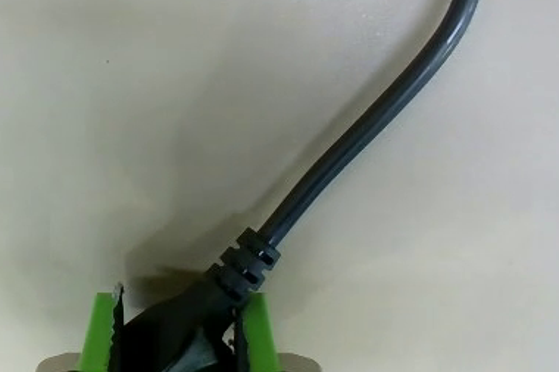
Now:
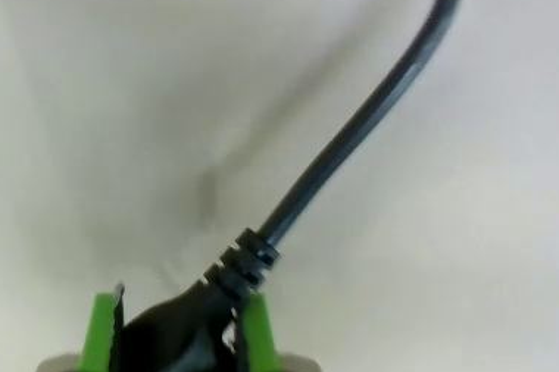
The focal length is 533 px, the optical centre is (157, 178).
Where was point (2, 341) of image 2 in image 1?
out of view
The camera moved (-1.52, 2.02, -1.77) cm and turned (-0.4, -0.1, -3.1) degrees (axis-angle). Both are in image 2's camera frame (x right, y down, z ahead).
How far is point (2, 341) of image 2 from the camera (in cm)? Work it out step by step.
In image 1: out of view, so can't triangulate
Depth ≈ 22.2 cm
